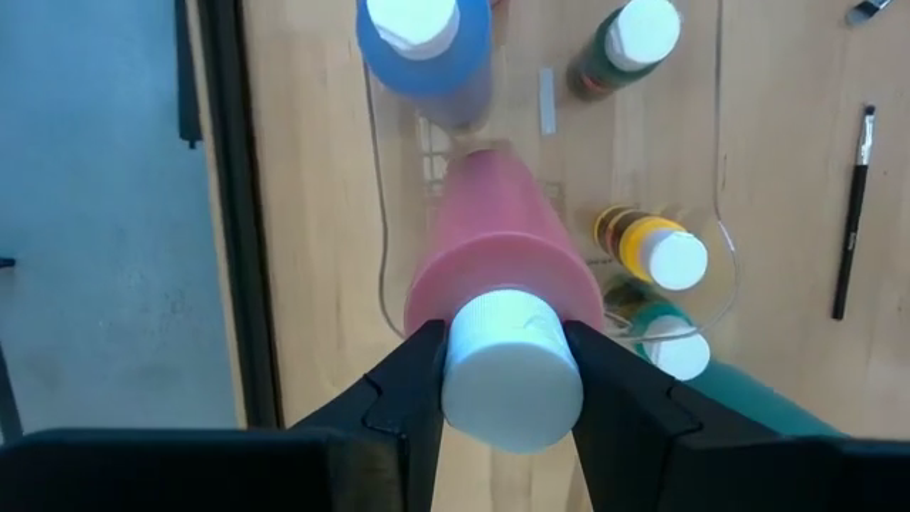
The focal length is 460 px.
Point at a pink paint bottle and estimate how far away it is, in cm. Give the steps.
Pixel: (504, 279)
Opposite edges: (416, 278), (600, 323)
Apparent size = sqrt((600 - 416)^2 + (323 - 278)^2) = 189 px
Actual size: about 4.4 cm
Depth = focal length * actual size / apparent size = 460 * 4.4 / 189 = 10.7 cm
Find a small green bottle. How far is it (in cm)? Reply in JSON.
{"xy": [636, 36], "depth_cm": 19.3}
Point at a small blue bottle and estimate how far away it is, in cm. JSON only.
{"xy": [424, 37], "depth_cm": 13.9}
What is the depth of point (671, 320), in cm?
23.7
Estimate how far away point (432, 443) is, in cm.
8.5
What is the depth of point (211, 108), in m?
0.294
